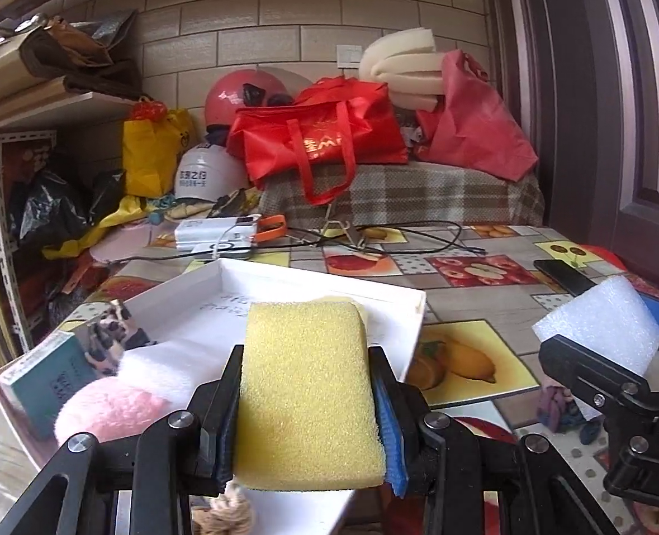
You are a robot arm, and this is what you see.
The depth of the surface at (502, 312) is 36.1 cm.
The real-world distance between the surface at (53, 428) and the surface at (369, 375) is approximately 22.0 cm.
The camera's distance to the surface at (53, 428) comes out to 15.8 cm.
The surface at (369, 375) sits 9.9 cm from the camera.
